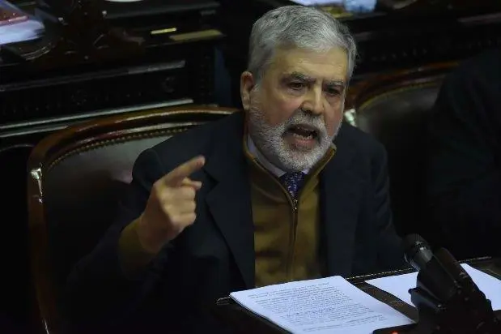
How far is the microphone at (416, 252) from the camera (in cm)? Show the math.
Edges: (405, 238), (428, 261)
True size parallel to the image plane ≈ 5.0 cm
Size in the image = √((428 − 405)² + (261 − 238)²) = 33 px
Focal length ≈ 3960 px
Depth = focal length × true size / size in the image = 3960 × 5.0 / 33 = 600.0 cm
